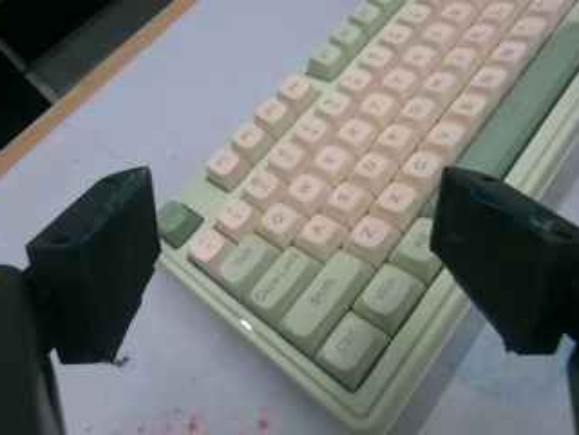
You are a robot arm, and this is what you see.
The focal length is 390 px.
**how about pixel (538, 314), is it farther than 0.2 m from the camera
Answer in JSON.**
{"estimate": false}

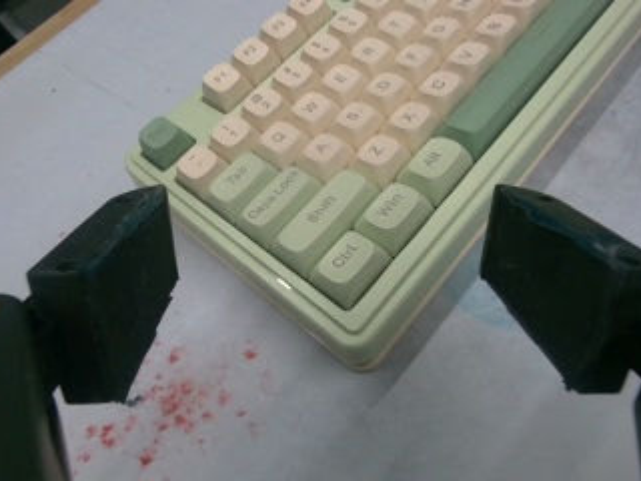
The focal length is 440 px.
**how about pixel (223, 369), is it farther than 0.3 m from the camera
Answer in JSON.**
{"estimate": false}

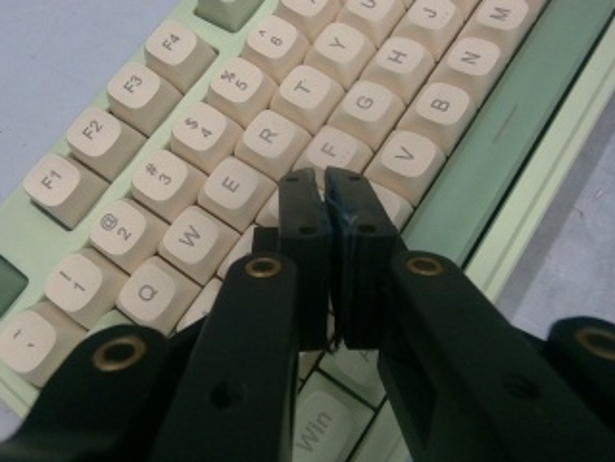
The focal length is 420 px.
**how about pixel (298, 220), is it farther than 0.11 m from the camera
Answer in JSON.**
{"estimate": false}

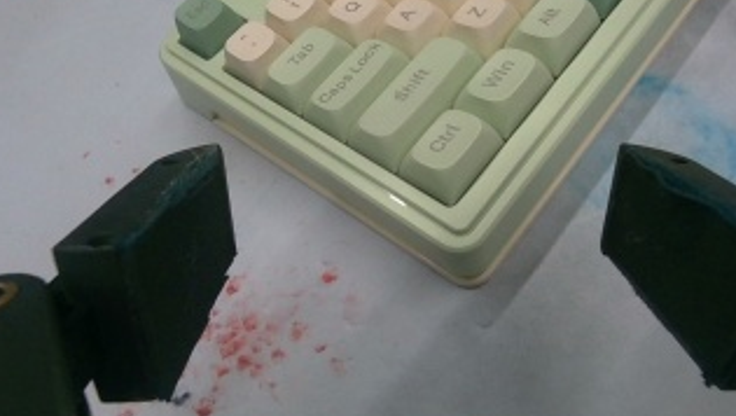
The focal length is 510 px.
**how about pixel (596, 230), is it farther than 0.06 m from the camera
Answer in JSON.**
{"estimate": true}

